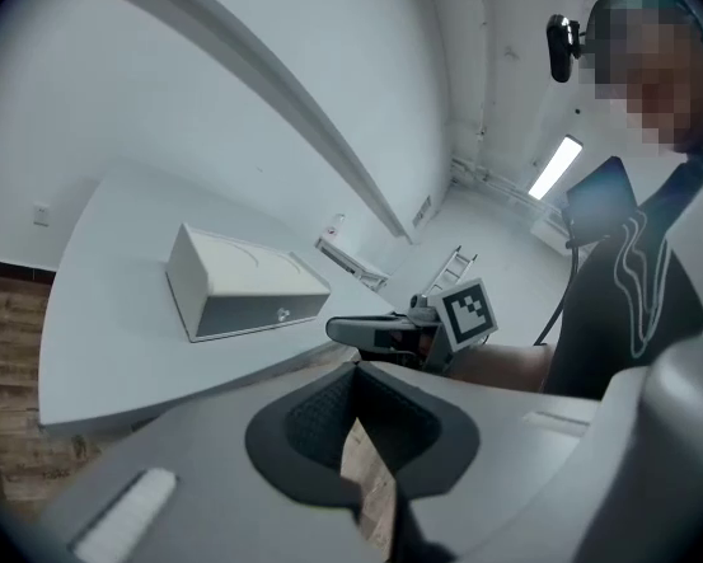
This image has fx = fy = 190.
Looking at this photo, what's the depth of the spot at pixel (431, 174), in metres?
~2.419 m
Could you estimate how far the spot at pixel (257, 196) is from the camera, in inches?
~42.6 in
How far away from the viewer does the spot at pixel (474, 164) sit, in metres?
~2.331 m
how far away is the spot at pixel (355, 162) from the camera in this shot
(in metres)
~1.397 m
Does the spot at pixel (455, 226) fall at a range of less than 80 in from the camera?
no
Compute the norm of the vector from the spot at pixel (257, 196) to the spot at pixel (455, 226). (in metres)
~3.545 m
